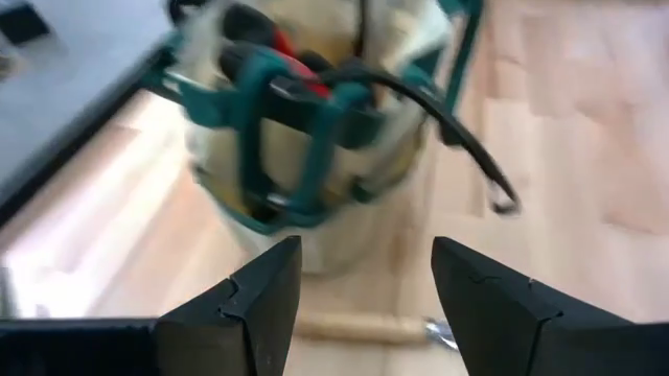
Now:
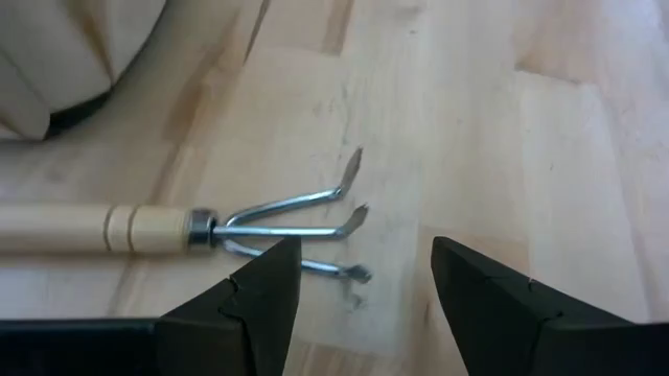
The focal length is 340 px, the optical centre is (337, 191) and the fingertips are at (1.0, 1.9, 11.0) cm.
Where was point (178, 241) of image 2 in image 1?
[413, 337]
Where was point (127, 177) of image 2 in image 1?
[373, 296]
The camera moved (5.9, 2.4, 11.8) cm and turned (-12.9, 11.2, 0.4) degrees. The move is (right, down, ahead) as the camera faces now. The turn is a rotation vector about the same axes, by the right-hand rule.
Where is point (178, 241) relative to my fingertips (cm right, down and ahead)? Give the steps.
Same point in image 1: (413, 337)
Lens distortion: small
Without the rotation = (413, 337) rotated by (12.9, -11.2, -0.4) degrees = (343, 250)
Parallax in x = 343 - 178 = 165 px
Pixels from centre = 343 - 337 = 6 px
Depth = (focal length * move right - pixels from centre * move ahead) / parallax = (340 * 5.9 - 6 * 11.8) / 165 = (2006 - 70.8) / 165 = 1935.2 / 165 = 11.7 cm
Right of the camera = (x - centre x) * depth / focal length = (178 - 337) * 11.7 / 340 = -5.5 cm
Down from the camera = (y - centre y) * depth / focal length = (241 - 191) * 11.7 / 340 = 1.7 cm
From the fingertips = (right, down, depth) - fingertips = (-5.5, 1.7, 11.7) - (1.0, 1.9, 11.0) = (-6.5, -0.2, 0.7) cm
Between the fingers? no
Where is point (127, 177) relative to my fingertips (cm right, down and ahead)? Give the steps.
Same point in image 1: (373, 296)
Lens distortion: small
Without the rotation = (373, 296) rotated by (12.9, -11.2, -0.4) degrees = (306, 216)
Parallax in x = 306 - 127 = 179 px
Pixels from centre = 306 - 337 = -31 px
Depth = (focal length * move right - pixels from centre * move ahead) / parallax = (340 * 5.9 - (-31) * 11.8) / 179 = (2006 - (-365.8)) / 179 = 2371.8 / 179 = 13.3 cm
Right of the camera = (x - centre x) * depth / focal length = (127 - 337) * 13.3 / 340 = -8.2 cm
Down from the camera = (y - centre y) * depth / focal length = (177 - 191) * 13.3 / 340 = -0.5 cm
From the fingertips = (right, down, depth) - fingertips = (-8.2, -0.5, 13.3) - (1.0, 1.9, 11.0) = (-9.2, -2.4, 2.3) cm
Between the fingers? no
